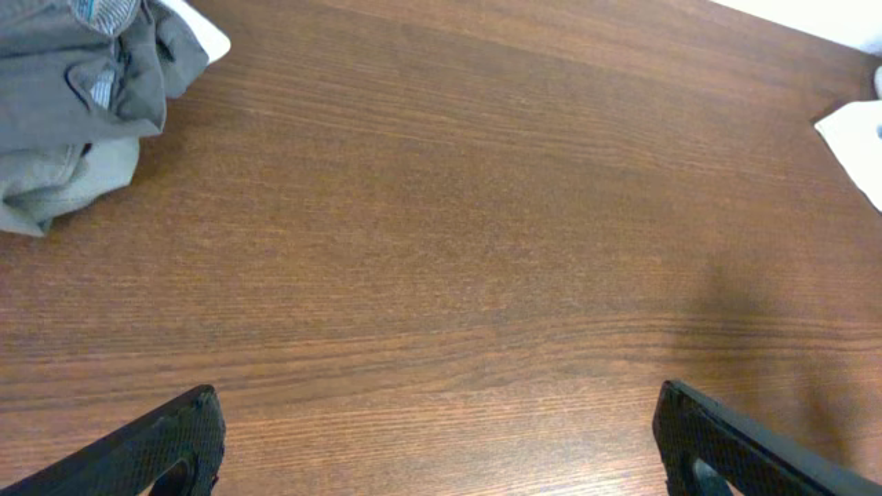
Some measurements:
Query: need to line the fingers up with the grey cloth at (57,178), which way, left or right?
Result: left
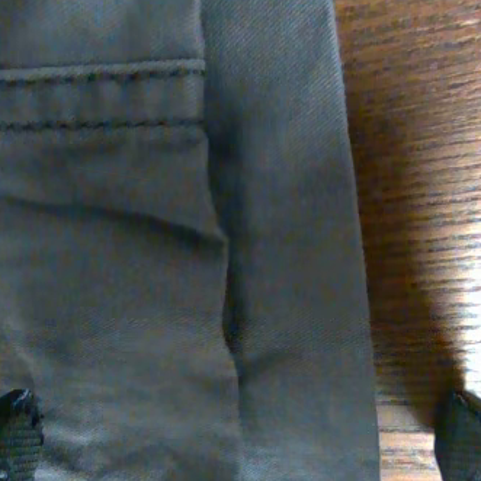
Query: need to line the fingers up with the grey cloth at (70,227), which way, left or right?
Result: left
